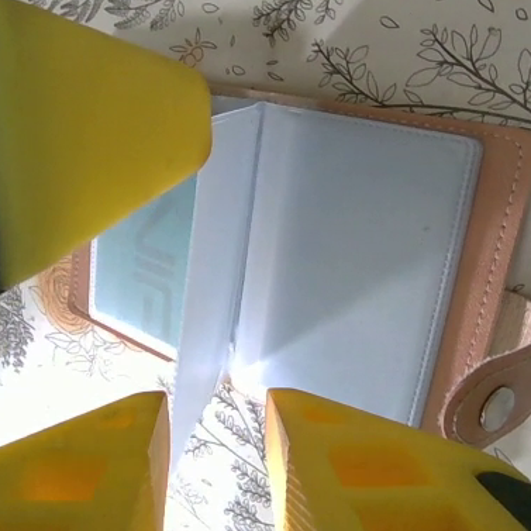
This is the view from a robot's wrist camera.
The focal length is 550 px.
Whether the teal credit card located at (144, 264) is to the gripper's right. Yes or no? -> No
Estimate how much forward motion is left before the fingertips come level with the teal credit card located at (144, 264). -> Approximately 10.6 centimeters
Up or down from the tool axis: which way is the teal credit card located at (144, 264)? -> Down
